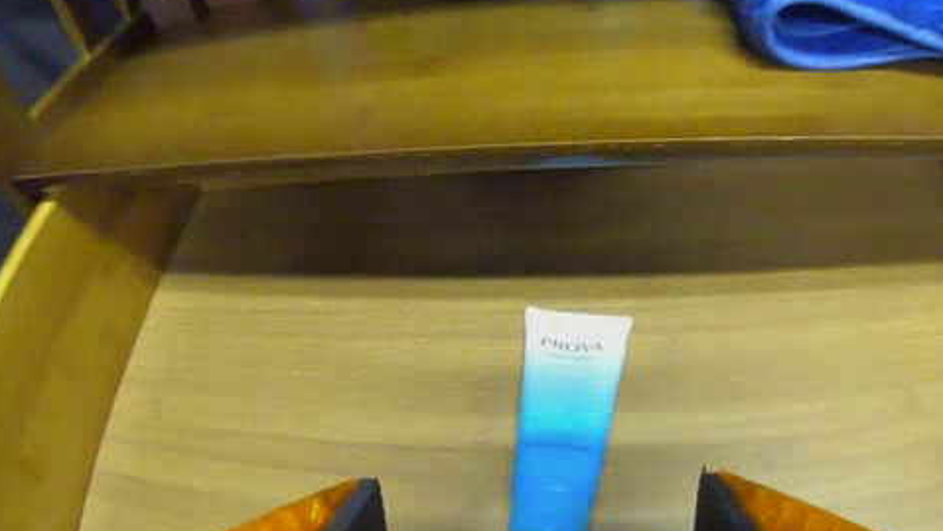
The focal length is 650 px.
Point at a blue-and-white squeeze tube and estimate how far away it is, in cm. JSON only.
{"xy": [567, 429], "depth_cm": 25.3}
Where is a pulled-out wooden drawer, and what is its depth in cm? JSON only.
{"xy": [52, 385], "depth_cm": 24.1}
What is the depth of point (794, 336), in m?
0.274
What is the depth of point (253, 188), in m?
0.377
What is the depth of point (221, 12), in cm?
34.4
